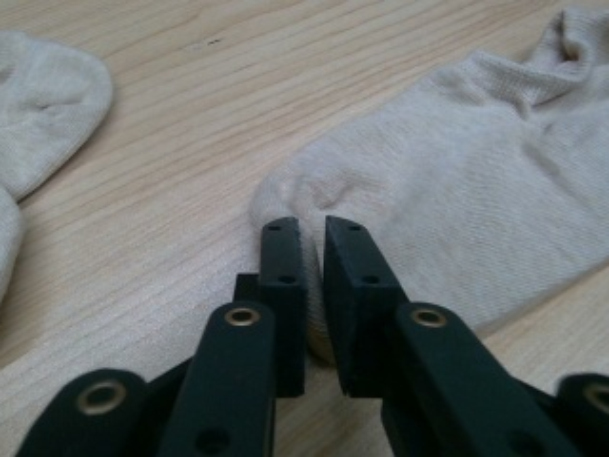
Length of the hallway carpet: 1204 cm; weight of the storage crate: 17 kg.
Compare the depth of the spot at pixel (339, 286) and the sock @ (512, 172); which is closer to the camera? Checking the spot at pixel (339, 286) against the sock @ (512, 172), the one with less depth is the spot at pixel (339, 286).
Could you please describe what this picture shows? A black two-jawed gripper is at the end of a pale, sock-like piece of fabric on a light wood-grain surface, with more similar fabric at the left edge.
Please estimate how far the sock @ (512, 172) lies from the desk @ (172, 122). Use inches. As the crow flies, the sock @ (512, 172) to the desk @ (172, 122) is 4.4 inches.
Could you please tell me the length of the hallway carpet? The hallway carpet is 1204 cm long.
Say the depth of the spot at pixel (408, 155). Use inches. Seen from the camera, the spot at pixel (408, 155) lies at a depth of 4.9 inches.
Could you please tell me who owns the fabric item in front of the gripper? I'm afraid I can't tell who owns it from the photo.
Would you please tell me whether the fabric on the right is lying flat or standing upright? Lying flat
What's the z-distance of the desk @ (172, 122) from the camera (inches)? Relative to the camera, the desk @ (172, 122) sits at a depth of 5.7 inches.
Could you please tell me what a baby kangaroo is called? A joey
